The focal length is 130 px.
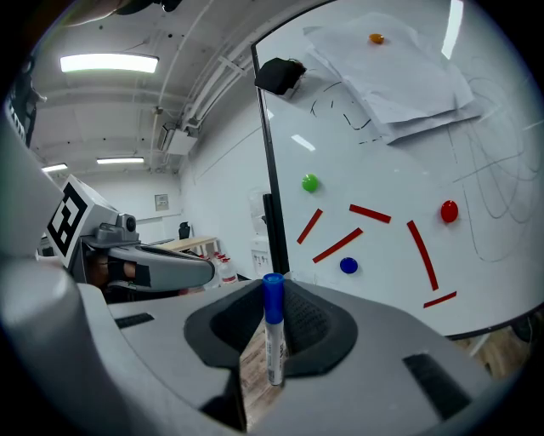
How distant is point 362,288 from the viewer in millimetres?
179

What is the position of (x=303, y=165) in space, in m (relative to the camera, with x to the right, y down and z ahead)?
(0.053, -0.094, 0.223)

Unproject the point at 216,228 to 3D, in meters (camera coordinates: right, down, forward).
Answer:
(-1.131, 0.230, 2.380)

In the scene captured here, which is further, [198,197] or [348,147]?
[198,197]

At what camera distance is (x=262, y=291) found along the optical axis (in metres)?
0.101

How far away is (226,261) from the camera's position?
1784 millimetres

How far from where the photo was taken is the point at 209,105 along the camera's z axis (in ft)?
4.584

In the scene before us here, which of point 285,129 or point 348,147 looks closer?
point 348,147

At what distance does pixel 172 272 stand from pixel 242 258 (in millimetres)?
1995

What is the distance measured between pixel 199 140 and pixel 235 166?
1771 millimetres

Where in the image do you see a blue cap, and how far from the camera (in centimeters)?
(273, 299), 9.9 centimeters

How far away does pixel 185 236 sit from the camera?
322.3cm

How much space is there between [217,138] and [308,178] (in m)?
2.510

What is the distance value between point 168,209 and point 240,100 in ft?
12.990

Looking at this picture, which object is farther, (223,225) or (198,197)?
(198,197)

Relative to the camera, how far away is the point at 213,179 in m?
2.218

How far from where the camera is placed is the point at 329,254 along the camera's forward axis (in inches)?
8.40

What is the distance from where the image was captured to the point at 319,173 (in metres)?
0.207
